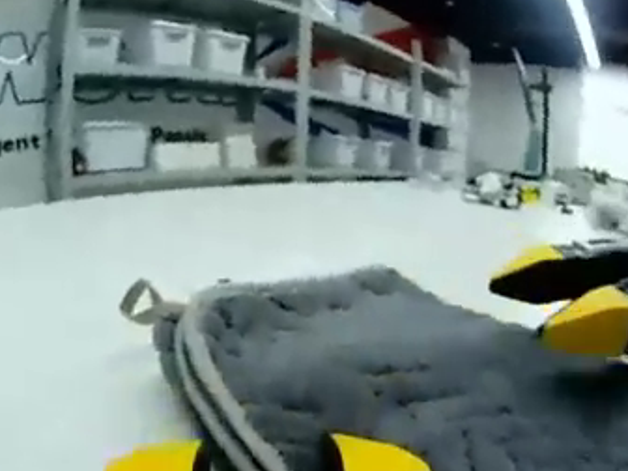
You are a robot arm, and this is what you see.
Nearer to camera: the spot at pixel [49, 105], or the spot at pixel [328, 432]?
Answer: The spot at pixel [328, 432].
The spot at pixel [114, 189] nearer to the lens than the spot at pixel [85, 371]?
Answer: Nope.
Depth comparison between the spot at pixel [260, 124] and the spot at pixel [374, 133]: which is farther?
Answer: The spot at pixel [374, 133].
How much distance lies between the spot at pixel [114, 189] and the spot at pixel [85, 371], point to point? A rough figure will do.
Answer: 2.4 m.
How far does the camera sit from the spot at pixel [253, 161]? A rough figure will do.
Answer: 2.7 m.
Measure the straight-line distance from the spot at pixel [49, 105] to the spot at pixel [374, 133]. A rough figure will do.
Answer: 3.2 m.
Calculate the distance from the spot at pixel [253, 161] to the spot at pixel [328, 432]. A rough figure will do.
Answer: 2.7 m.
